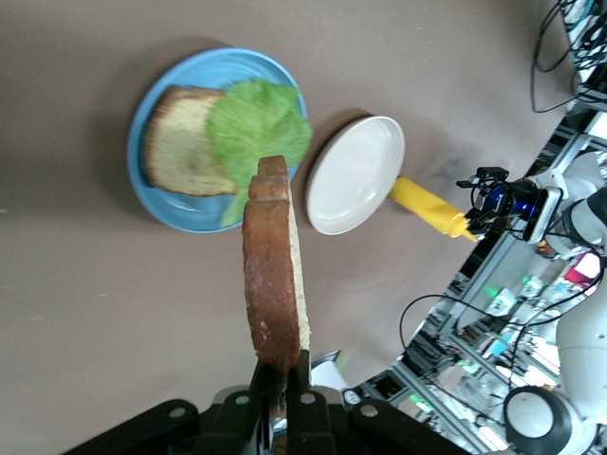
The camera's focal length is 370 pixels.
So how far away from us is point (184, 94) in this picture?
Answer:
I'd estimate 33.1 centimetres.
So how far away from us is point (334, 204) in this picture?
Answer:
I'd estimate 60.1 centimetres.
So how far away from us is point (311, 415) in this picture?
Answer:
I'd estimate 10.6 centimetres.
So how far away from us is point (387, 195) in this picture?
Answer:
I'd estimate 71.4 centimetres.
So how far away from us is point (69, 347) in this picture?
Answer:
I'd estimate 41.8 centimetres.
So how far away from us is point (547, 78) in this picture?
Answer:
I'd estimate 92.0 centimetres.
